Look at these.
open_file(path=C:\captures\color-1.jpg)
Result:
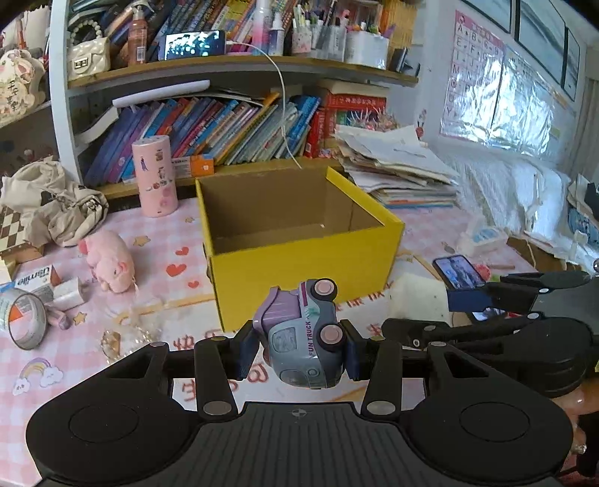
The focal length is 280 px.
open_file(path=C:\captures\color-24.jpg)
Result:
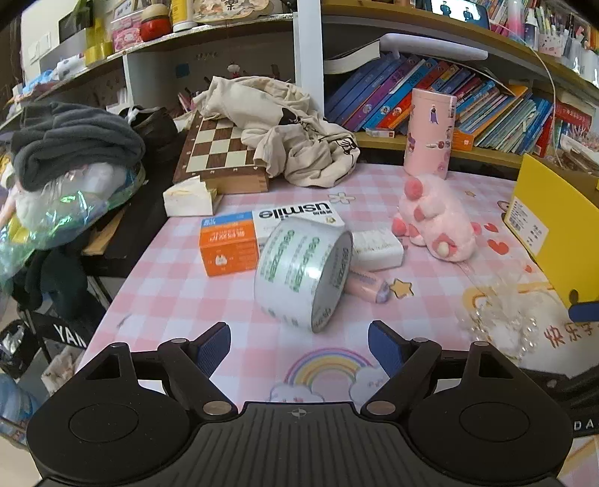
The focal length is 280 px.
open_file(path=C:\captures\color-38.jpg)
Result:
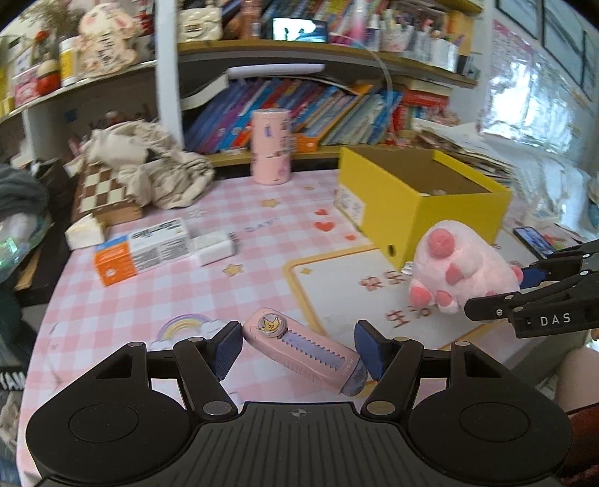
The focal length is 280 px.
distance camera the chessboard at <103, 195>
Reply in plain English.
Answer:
The camera is 16.8 in from the chessboard at <103, 195>.
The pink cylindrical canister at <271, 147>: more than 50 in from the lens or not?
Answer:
no
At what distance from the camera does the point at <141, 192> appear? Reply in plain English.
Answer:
Maybe 16.8 in.
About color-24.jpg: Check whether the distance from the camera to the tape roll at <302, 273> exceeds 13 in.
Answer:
no
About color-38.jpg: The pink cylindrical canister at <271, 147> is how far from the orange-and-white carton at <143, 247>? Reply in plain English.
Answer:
About 13.3 in, straight-line.
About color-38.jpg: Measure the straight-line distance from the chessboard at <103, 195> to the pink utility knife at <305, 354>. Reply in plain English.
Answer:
Around 20.0 in, point to point.
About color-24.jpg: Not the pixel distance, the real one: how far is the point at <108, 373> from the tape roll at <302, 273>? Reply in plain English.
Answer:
5.0 in
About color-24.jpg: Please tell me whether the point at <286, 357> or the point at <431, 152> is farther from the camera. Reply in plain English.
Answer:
The point at <431, 152> is further away.
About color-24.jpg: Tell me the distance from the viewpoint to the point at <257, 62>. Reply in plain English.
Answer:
It's roughly 24.6 in from the lens.
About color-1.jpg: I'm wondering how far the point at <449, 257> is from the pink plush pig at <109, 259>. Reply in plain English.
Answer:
About 22.6 in, straight-line.
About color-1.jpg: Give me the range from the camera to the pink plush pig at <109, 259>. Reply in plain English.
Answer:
I'd estimate 13.1 in.
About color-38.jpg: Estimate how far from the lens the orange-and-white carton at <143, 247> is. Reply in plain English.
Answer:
13.3 in, roughly.
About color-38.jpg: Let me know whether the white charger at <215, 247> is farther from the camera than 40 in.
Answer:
no
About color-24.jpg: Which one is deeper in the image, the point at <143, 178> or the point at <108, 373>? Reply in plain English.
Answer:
My answer is the point at <143, 178>.
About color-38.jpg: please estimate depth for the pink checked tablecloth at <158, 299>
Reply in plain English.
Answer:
Estimated at 12.4 in.
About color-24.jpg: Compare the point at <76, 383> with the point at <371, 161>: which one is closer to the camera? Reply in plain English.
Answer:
Should be the point at <76, 383>.
